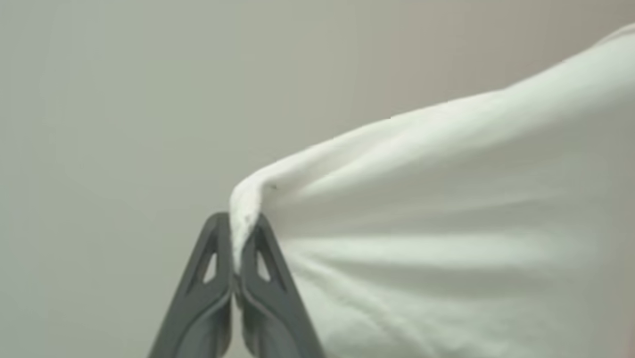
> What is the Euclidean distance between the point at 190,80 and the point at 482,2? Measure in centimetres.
20.7 centimetres
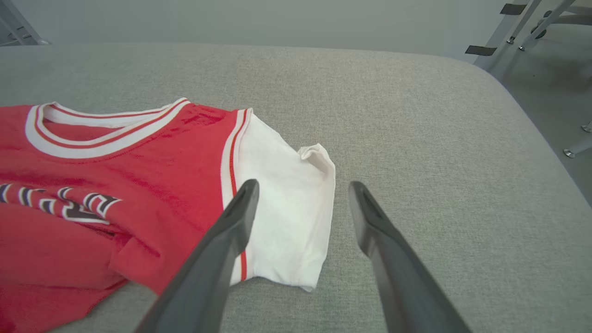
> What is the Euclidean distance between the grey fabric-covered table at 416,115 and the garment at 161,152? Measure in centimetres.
27.4 centimetres
